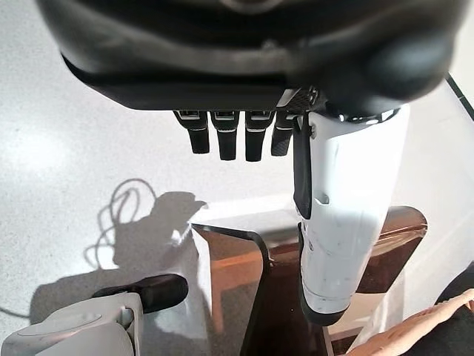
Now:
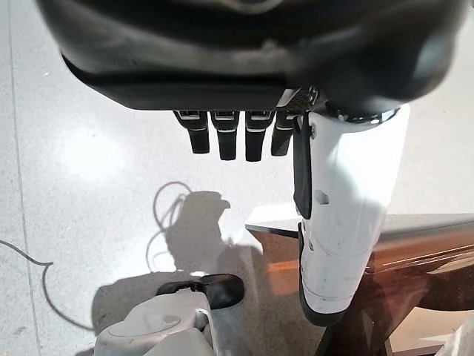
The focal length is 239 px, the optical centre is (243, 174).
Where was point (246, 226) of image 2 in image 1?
[194, 226]
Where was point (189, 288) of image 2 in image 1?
[125, 291]
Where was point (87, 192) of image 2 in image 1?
[8, 191]
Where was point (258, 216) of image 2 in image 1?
[204, 215]
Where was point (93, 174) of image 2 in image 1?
[17, 172]
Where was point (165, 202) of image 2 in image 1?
[103, 201]
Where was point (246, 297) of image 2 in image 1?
[189, 295]
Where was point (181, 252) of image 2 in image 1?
[120, 254]
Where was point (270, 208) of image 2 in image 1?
[217, 206]
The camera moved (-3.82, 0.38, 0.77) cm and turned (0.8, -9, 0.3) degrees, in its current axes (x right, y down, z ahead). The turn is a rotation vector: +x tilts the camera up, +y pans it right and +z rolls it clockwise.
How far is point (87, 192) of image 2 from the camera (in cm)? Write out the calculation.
In image 1: (8, 191)
Lens distortion: small
Corrected for the turn = (8, 191) rotated by (-0.8, 9, -0.3) degrees = (72, 193)
Shift in x = 72 - 87 = -15 px
Pixels from centre = 72 - 243 = -171 px
Depth = (focal length * move right - pixels from centre * move ahead) / shift = (239 * (-3.82) - (-171) * 0.77) / (-15) = (-912.98 - (-131.67)) / (-15) = -781.31 / (-15) = 52.1 cm
